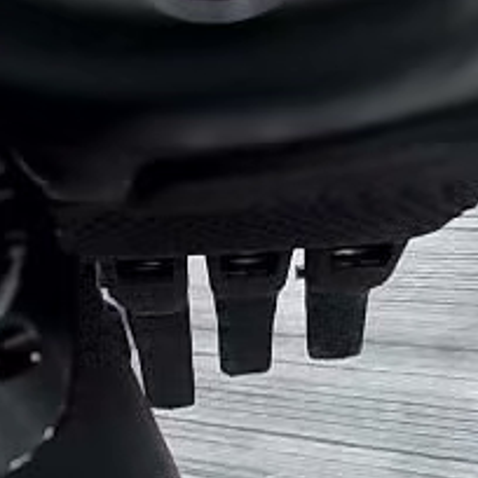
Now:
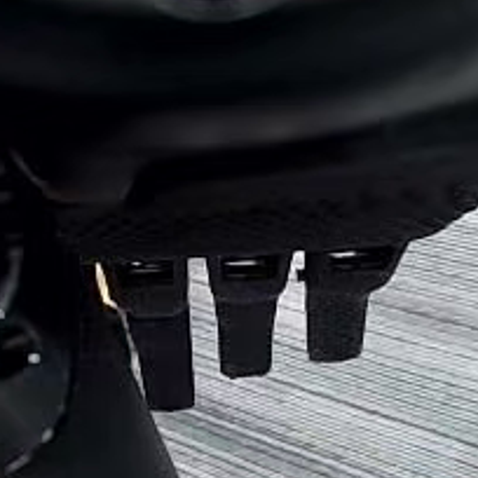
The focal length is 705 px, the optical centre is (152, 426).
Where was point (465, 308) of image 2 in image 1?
[403, 328]
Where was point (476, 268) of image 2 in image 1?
[405, 289]
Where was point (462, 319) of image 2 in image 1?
[403, 340]
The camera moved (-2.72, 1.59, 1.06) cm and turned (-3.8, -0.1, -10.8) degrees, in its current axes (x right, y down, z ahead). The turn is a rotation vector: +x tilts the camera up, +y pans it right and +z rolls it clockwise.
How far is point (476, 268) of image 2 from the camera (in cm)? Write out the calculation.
In image 1: (405, 289)
Lens distortion: small
With the camera's turn undone = (405, 289) rotated by (3.8, 0.1, 10.8) degrees = (436, 291)
Shift in x = 436 - 476 = -40 px
Pixels from centre = 436 - 152 = 284 px
Depth = (focal length × move right - pixels from centre × move ahead) / shift = (705 × (-2.72) - 284 × 1.06) / (-40) = (-1917.6 - 301.04) / (-40) = -2218.64 / (-40) = 55.5 cm
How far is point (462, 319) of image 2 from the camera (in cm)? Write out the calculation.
In image 1: (403, 340)
Lens distortion: small
With the camera's turn undone = (403, 340) rotated by (3.8, 0.1, 10.8) degrees = (423, 342)
Shift in x = 423 - 462 = -39 px
Pixels from centre = 423 - 152 = 271 px
Depth = (focal length × move right - pixels from centre × move ahead) / shift = (705 × (-2.72) - 271 × 1.06) / (-39) = (-1917.6 - 287.26) / (-39) = -2204.86 / (-39) = 56.5 cm
